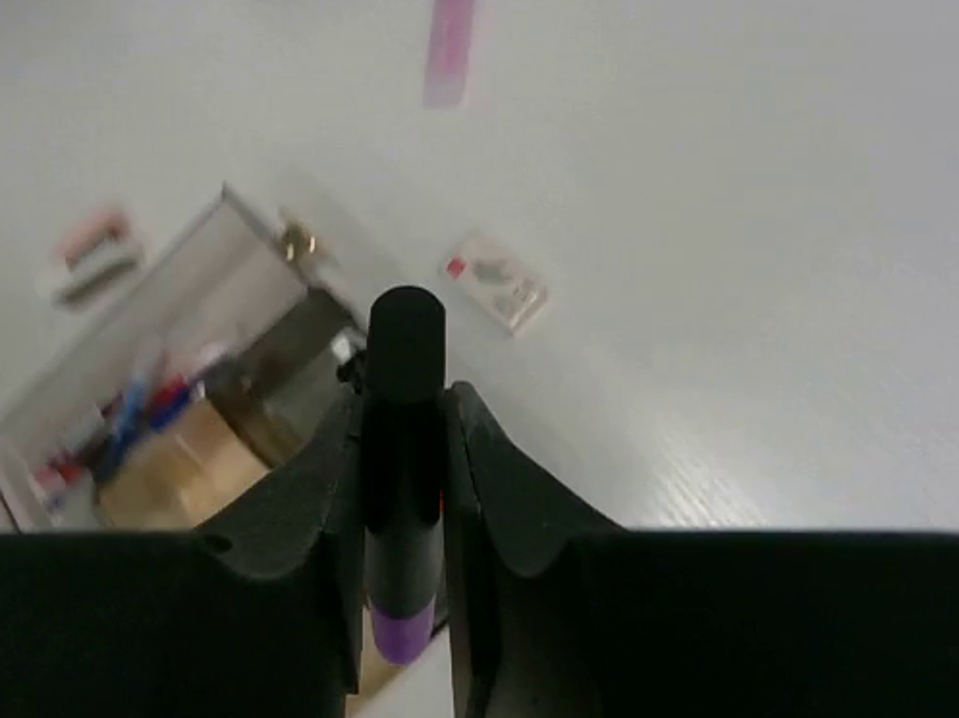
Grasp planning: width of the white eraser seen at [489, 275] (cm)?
Around 3.1 centimetres
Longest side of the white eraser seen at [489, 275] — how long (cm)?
Around 5.6 centimetres
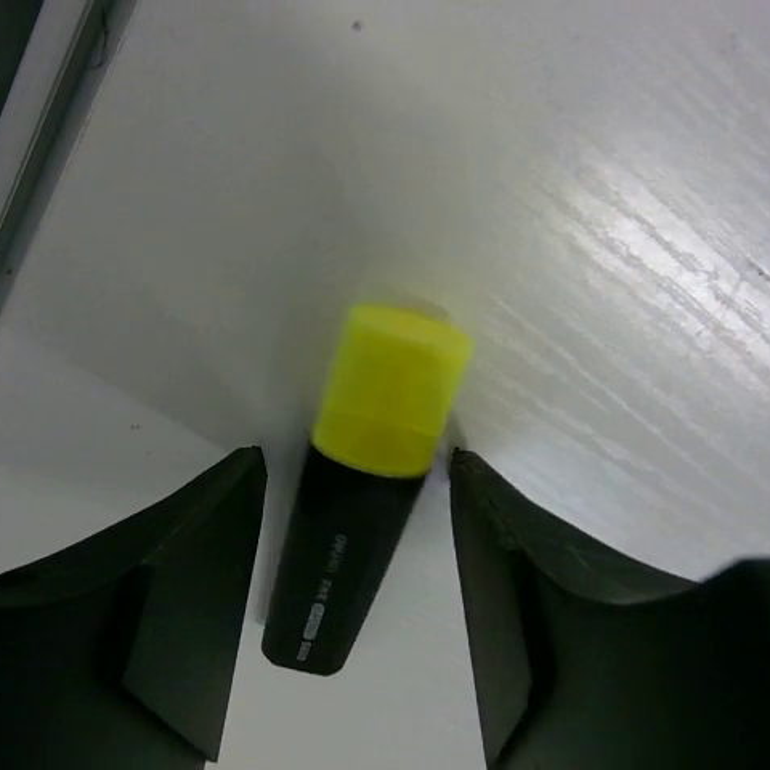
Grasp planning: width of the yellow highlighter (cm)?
Around 2.6 centimetres
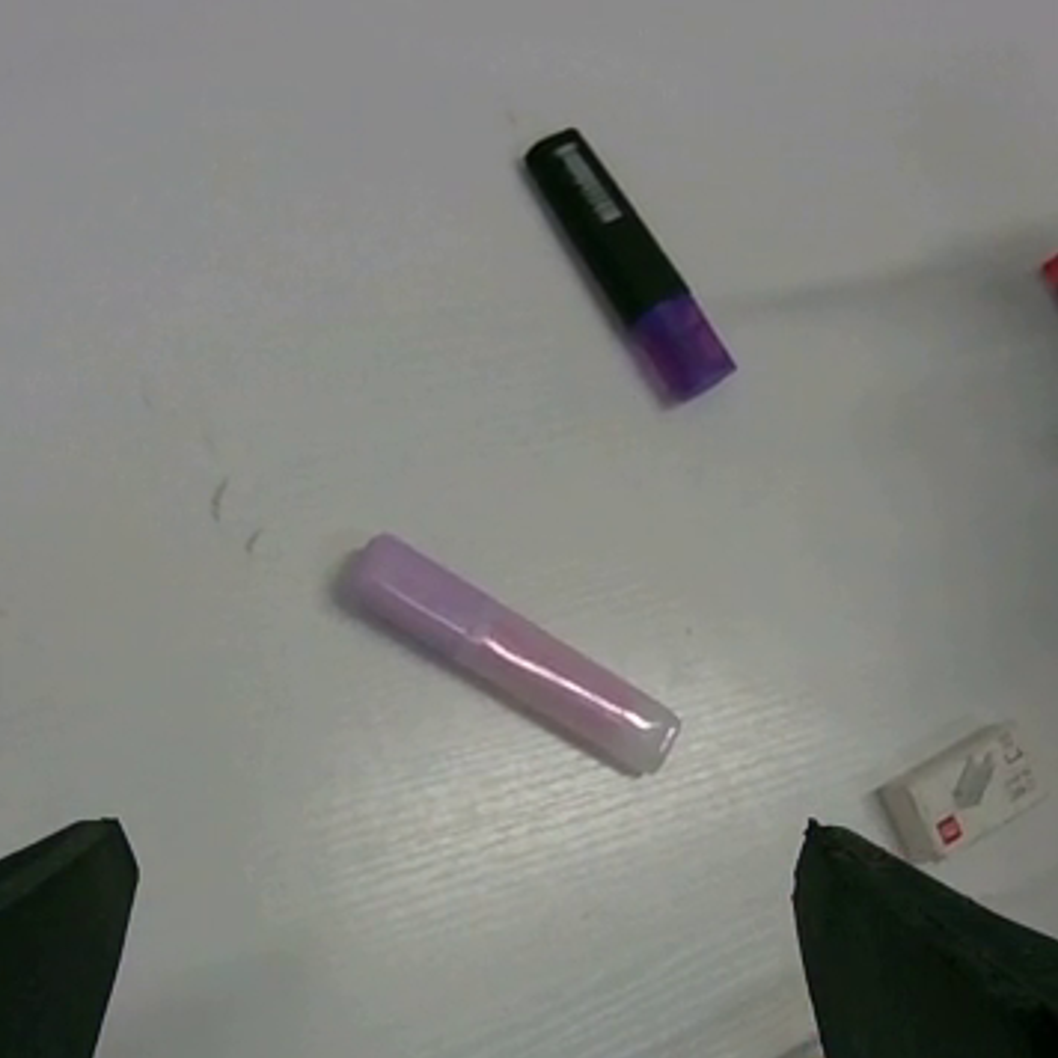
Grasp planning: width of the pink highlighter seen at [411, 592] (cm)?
Around 2.4 centimetres
